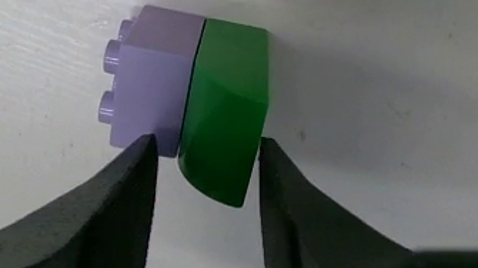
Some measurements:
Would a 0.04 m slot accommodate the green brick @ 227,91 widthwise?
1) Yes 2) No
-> 1
